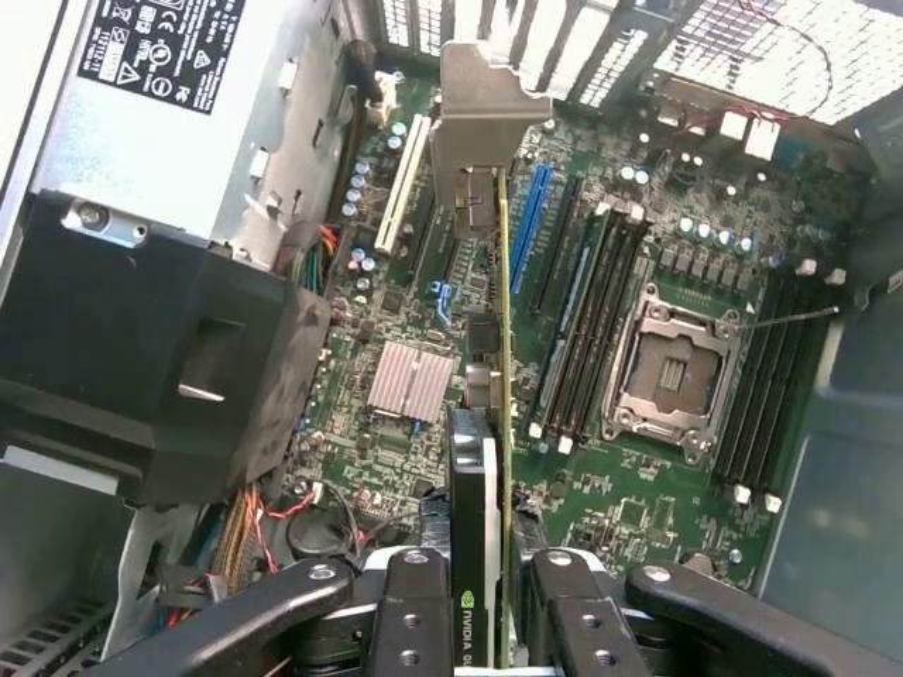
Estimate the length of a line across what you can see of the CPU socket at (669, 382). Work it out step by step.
Physical span ≈ 8.4 cm
Edge pixels: (653, 437), (692, 311)
Span in pixels = √((692 - 653)² + (437 - 311)²) = 132 px
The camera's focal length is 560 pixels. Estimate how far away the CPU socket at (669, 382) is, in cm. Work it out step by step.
Distance from the camera = focal length × physical span / span in pixels = 560 × 8.4 / 132 = 35.6 cm
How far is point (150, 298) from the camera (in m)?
0.198
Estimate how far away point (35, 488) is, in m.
0.251
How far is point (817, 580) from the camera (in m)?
0.306
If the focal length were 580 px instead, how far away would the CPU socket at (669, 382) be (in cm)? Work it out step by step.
Distance from the camera = focal length × physical span / span in pixels = 580 × 8.4 / 132 = 36.9 cm
